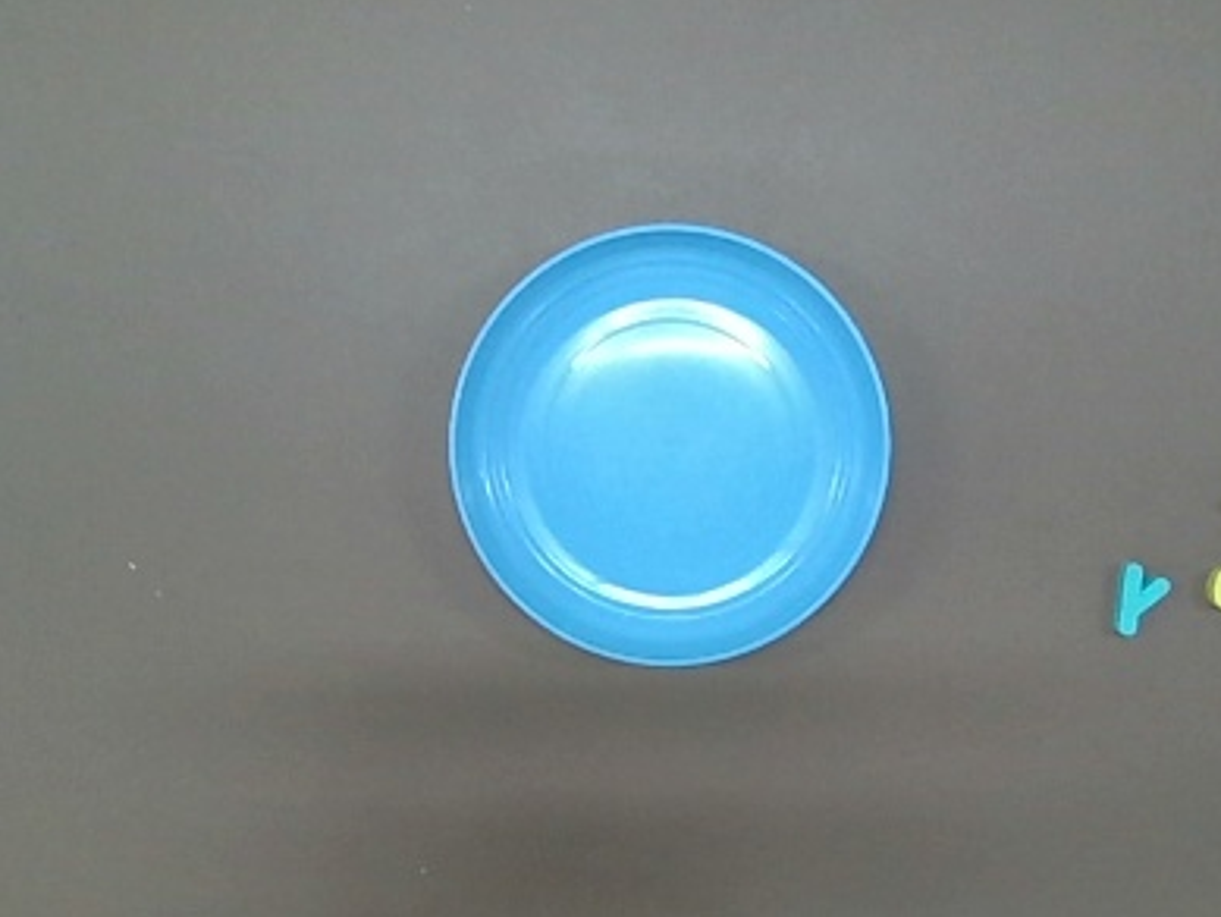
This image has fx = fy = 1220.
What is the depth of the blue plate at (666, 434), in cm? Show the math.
Actual span ≈ 19.7 cm
Opposite edges: (515, 600), (824, 291)
Apparent span = √((824 − 515)² + (600 − 291)²) = 437 px
Distance from the camera = focal length × actual span ÷ apparent span = 1220 × 19.7 ÷ 437 = 55.0 cm
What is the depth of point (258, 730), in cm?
58.5
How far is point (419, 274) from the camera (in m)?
0.560
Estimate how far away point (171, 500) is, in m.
0.572
